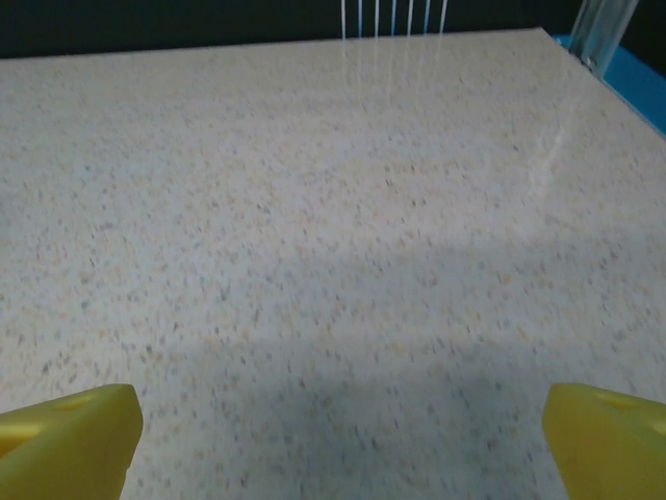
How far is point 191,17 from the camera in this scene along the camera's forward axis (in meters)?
0.439

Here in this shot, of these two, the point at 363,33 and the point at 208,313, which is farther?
the point at 363,33

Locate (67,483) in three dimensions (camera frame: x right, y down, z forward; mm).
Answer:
(-48, 41, 72)

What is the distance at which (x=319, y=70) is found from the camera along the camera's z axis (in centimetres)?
39.8

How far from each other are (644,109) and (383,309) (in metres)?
0.366

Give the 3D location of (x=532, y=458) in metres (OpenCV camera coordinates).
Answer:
(0.077, 0.080, 0.158)

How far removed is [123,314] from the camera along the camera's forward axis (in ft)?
0.691

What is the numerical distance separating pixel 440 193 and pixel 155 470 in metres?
0.217

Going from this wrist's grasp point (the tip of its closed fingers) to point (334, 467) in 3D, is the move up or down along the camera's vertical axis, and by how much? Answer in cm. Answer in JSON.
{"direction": "down", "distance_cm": 4.9}

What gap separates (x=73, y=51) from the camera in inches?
17.99

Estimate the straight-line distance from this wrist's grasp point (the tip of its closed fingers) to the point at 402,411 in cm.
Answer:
8.9

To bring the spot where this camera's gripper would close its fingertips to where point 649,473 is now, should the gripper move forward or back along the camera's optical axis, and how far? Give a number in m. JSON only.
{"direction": "back", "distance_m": 0.029}

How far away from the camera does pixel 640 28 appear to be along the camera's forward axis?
410 mm

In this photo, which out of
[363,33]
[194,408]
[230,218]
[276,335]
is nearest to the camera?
[194,408]

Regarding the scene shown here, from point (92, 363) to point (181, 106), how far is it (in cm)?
24.7

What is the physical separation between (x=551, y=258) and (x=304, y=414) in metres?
0.158

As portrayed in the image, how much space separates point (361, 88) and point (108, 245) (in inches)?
9.90

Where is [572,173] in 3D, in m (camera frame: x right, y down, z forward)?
(0.163, -0.055, 0.276)

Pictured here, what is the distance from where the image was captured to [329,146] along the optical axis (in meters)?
0.308

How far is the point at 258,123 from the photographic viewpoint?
334 mm

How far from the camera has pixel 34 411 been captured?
0.077 meters

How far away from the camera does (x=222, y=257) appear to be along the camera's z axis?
0.235 m

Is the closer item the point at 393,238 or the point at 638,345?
the point at 638,345

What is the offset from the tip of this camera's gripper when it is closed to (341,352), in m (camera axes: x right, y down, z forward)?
(0.002, 0.012, 0.099)

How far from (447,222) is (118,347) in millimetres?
193

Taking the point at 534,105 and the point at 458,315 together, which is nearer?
the point at 458,315

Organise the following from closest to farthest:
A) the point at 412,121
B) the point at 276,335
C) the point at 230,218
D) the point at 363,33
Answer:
the point at 276,335, the point at 230,218, the point at 412,121, the point at 363,33
